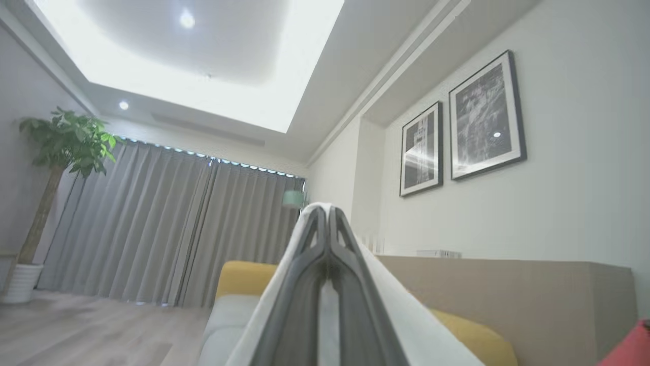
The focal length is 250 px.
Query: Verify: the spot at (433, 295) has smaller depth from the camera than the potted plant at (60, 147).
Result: yes
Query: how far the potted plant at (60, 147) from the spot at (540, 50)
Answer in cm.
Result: 391 cm
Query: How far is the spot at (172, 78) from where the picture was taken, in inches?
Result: 105 in
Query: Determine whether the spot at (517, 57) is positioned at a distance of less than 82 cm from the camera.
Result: no
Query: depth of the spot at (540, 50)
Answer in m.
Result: 1.11 m
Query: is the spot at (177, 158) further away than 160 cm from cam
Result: yes
